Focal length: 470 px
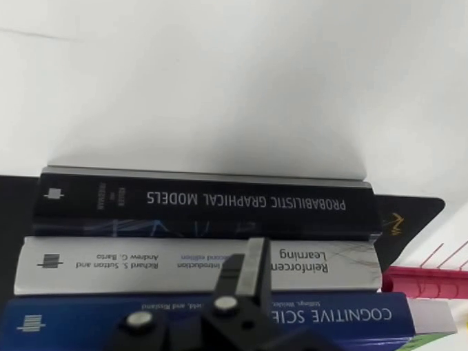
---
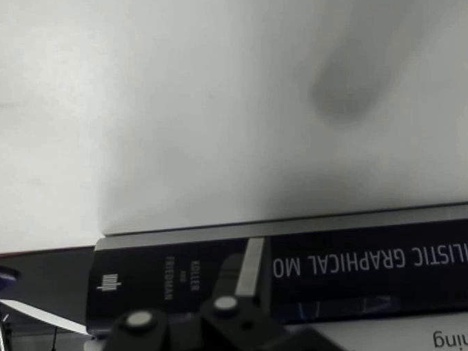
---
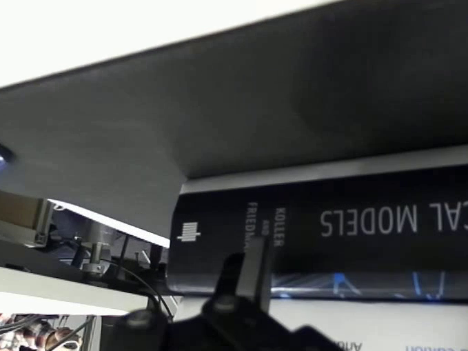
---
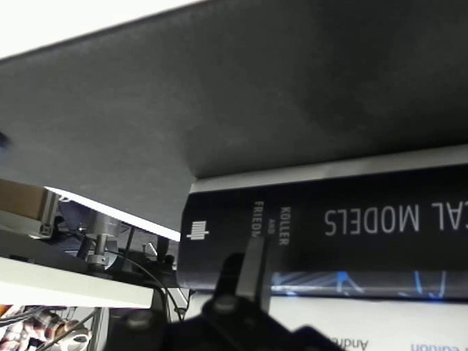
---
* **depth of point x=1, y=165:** 21.2 centimeters
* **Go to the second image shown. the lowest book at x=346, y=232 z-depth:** 22.0 centimeters
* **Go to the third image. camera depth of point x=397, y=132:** 14.1 centimeters
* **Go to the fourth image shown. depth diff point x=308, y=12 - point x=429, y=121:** -3.4 centimeters
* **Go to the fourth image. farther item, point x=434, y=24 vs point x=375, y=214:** Point x=375, y=214
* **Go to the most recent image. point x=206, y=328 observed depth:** 11.2 centimeters
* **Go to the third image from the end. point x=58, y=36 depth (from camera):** 12.4 centimeters
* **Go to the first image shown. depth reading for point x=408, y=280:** 53.7 centimeters
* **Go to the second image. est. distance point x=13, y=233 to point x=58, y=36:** 14.4 centimeters
